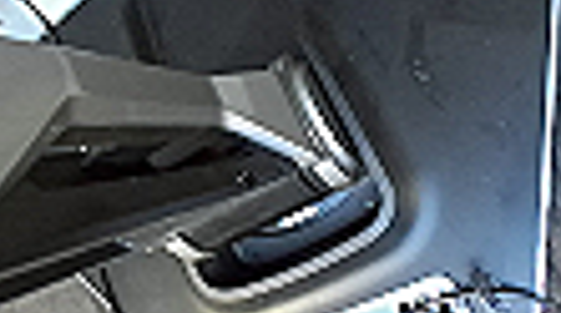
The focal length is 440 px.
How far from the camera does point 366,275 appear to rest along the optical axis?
0.397m

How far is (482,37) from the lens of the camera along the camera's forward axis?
366 mm

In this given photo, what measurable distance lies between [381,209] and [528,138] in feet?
0.423

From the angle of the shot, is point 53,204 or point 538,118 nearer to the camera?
point 53,204

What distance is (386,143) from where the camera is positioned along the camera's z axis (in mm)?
394

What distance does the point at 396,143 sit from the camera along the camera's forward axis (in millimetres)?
391

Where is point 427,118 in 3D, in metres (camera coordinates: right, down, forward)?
(0.127, -0.033, 0.381)

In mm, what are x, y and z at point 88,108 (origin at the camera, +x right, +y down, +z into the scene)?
(-75, -19, 171)

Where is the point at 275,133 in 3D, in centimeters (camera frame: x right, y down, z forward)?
(-0.3, -1.5, 29.4)

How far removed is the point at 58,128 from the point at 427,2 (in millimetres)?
337

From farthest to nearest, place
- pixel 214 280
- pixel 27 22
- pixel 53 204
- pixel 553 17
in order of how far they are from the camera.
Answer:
pixel 27 22 → pixel 214 280 → pixel 553 17 → pixel 53 204

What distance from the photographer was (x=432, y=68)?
382mm

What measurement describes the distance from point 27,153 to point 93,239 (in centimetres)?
3.9

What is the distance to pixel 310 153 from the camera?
317 mm

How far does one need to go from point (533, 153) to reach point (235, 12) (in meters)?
0.338

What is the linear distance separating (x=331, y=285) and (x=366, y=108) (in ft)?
0.541

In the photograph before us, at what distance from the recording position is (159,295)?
1.594ft

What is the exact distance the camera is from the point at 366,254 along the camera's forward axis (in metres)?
0.397

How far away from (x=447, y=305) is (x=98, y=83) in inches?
12.78

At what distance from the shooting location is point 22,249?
127 mm

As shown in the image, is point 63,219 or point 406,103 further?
point 406,103

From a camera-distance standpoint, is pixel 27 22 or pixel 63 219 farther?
pixel 27 22

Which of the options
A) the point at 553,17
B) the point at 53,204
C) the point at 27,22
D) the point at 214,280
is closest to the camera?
the point at 53,204
